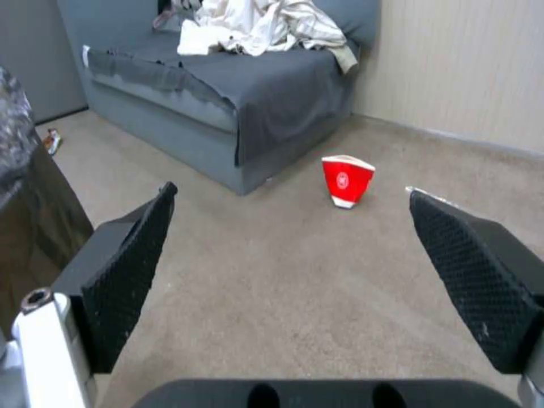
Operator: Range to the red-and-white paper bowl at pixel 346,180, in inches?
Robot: about 31.7in
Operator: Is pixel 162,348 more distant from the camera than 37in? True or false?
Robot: false
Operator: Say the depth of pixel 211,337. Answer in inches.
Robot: about 21.9in
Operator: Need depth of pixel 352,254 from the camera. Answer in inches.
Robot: about 27.2in
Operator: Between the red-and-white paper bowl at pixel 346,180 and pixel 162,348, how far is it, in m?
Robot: about 0.570m
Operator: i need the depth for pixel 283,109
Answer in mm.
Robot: about 861mm
